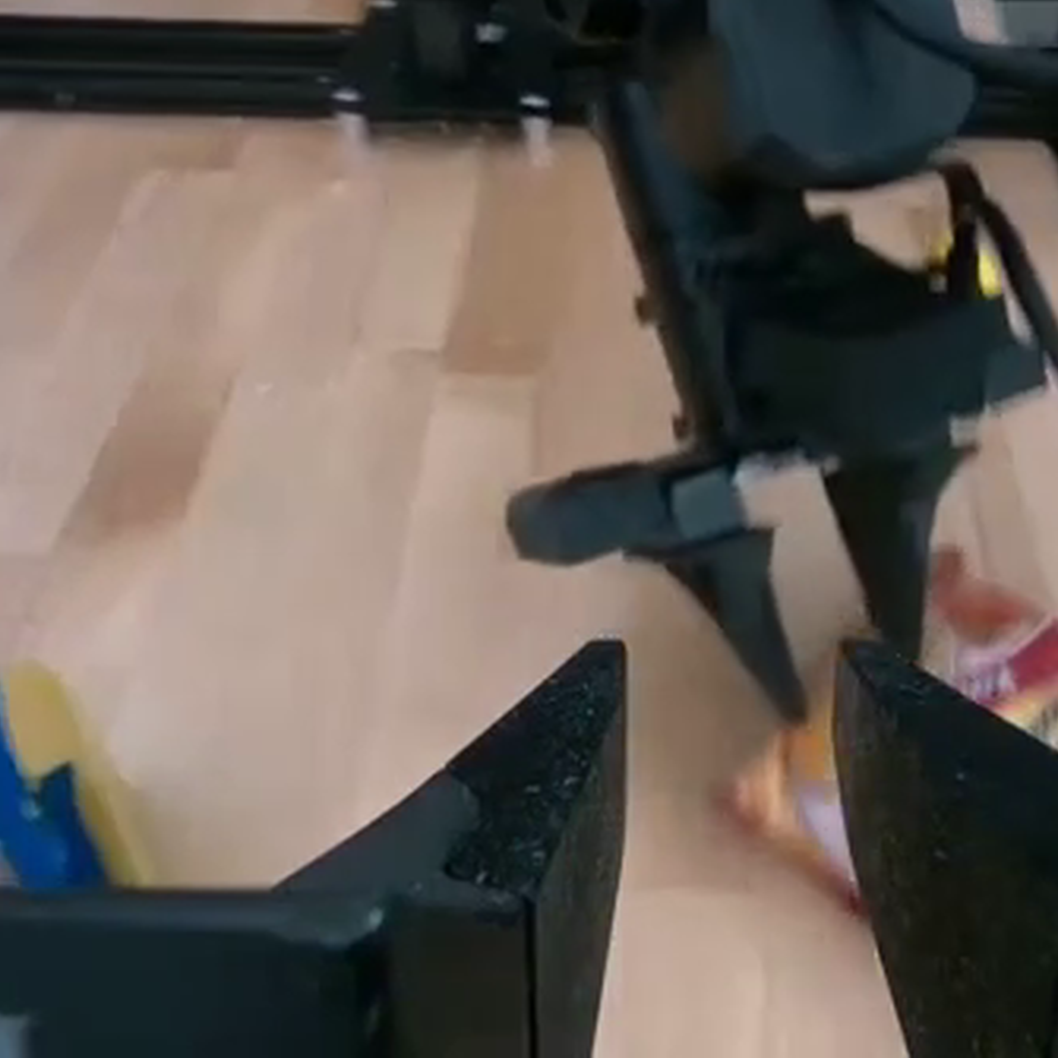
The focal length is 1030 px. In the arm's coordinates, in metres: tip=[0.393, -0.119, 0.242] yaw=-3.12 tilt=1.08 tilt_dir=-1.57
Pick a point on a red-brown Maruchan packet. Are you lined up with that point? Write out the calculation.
Red-brown Maruchan packet: at (1024, 664)
Spot straight below the gripper: below the picture
Error right in the picture ~ 0.133 m
Error up in the picture ~ 0.133 m
Picture right, in the arm's axes = (cos(yaw), sin(yaw)) = (cos(-3.12), sin(-3.12)) = (-1.000, -0.022)
Picture up, in the arm's axes = (-sin(yaw), cos(yaw)) = (0.022, -1.000)
Move = error right * picture right + error up * picture up = 0.133 * (-1.000, -0.022) + 0.133 * (0.022, -1.000) = (-0.130, -0.136) m
Goal = tip + move = (0.393, -0.119) + (-0.130, -0.136) = (0.263, -0.255) m
Distance to move = sqrt((-0.130)**2 + (-0.136)**2) = 0.188 m
Lined up (within 0.02 m)? 0.188 >= 0.02, so no
